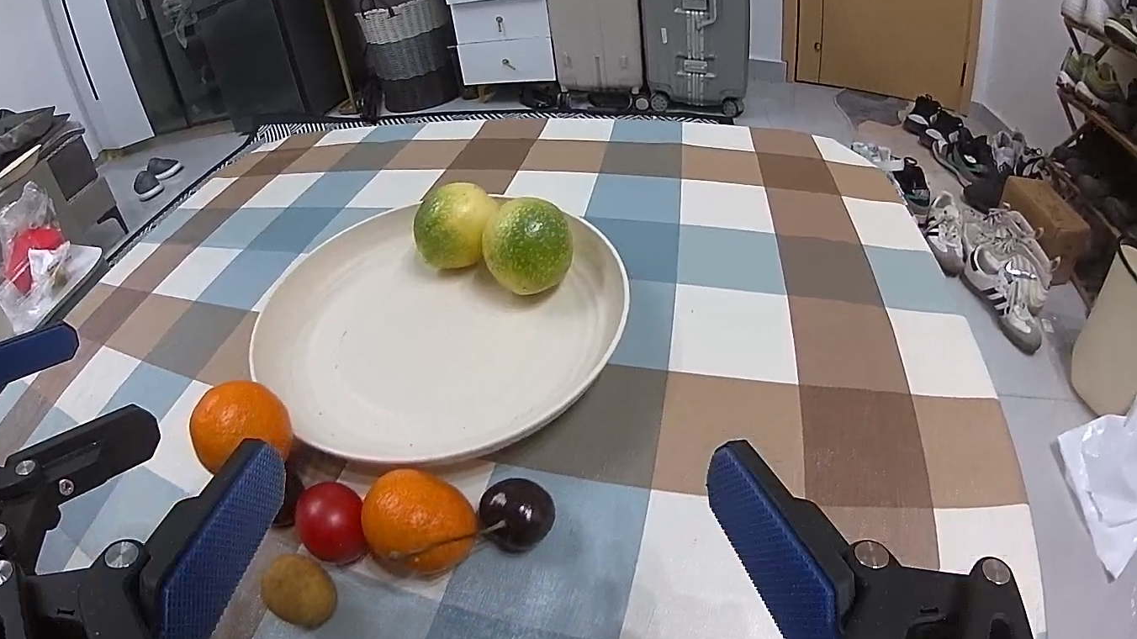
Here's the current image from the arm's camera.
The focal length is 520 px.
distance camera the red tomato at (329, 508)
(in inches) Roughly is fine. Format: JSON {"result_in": 8}
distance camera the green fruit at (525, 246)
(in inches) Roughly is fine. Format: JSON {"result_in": 12}
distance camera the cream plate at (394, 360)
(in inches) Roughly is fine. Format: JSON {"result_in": 12}
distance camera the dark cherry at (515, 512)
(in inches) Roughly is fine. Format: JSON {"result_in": 8}
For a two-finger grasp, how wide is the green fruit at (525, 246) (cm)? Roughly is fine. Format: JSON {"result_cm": 5}
